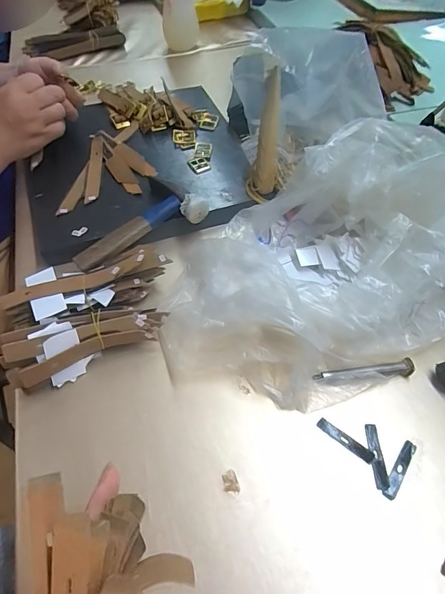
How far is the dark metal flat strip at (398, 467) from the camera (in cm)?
32.8
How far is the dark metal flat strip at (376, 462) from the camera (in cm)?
33.4
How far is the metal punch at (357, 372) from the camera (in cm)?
37.5
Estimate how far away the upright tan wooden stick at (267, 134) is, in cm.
45.0
